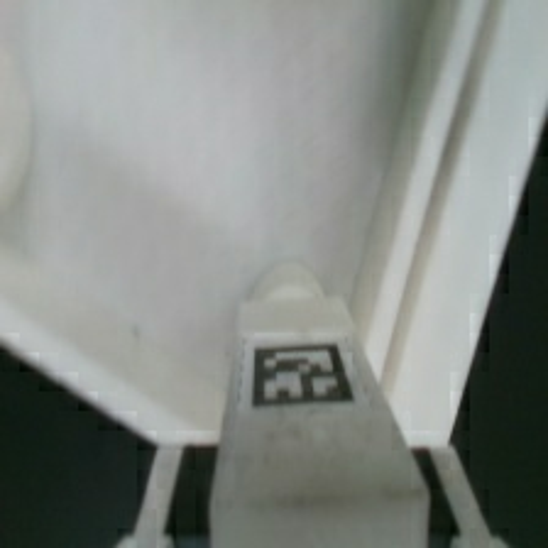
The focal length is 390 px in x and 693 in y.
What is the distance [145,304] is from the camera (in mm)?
147

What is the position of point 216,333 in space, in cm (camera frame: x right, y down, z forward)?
(-2.4, 1.4, 14.8)

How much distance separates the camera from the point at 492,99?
0.376ft

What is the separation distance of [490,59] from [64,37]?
0.140 meters

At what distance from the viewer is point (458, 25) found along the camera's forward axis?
0.372 ft

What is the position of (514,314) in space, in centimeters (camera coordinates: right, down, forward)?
(9.0, 1.0, 14.7)

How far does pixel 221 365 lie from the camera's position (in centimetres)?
14.9

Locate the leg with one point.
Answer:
(299,373)

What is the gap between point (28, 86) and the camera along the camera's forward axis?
0.139 meters

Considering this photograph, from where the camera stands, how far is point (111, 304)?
0.482ft

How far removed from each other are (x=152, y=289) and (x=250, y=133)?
0.163 feet

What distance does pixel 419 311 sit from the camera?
12.1 cm

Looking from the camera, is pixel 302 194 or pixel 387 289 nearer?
pixel 387 289

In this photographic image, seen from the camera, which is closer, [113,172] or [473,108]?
[473,108]

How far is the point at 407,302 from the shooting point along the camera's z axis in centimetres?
12.1

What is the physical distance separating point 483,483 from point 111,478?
0.148 meters

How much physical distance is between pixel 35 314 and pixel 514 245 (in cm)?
17.0
